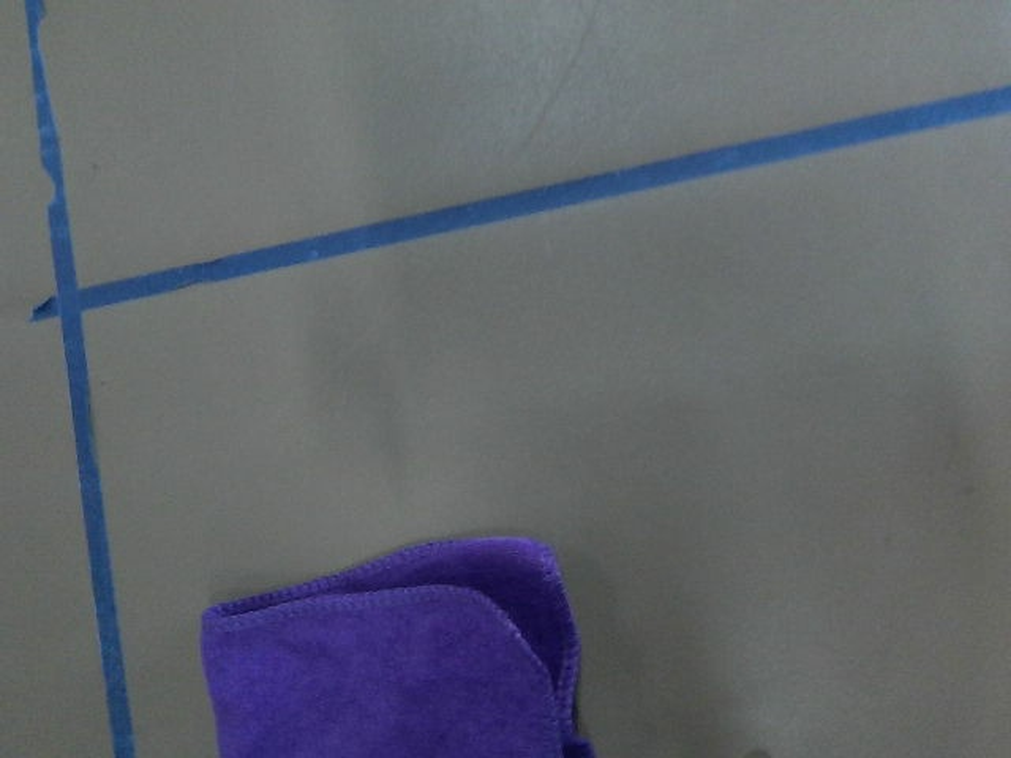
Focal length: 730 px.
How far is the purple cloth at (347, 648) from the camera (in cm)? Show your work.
Physical size ≈ 14.8 cm
Opposite edges: (202, 648), (578, 648)
Size in pixels = 578 − 202 = 376 px
Distance = focal length × physical size / size in pixels = 730 × 14.8 / 376 = 28.7 cm
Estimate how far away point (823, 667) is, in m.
0.27
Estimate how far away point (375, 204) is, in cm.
30.0
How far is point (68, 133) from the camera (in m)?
0.32
